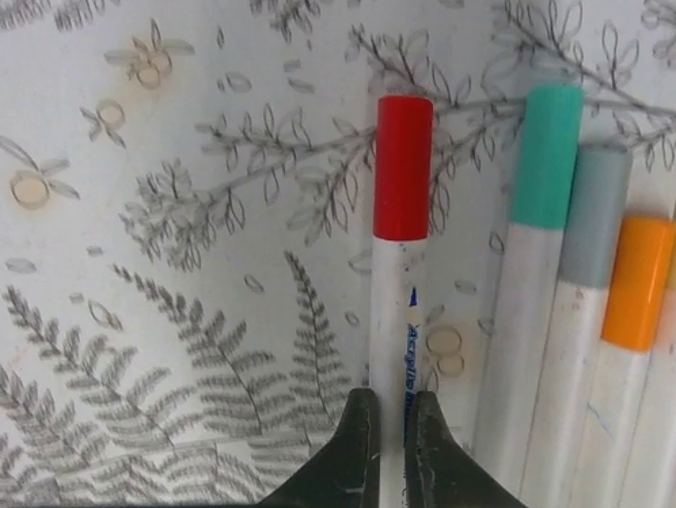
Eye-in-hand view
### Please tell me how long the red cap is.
About 3 cm.

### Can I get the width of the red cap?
About 1 cm.

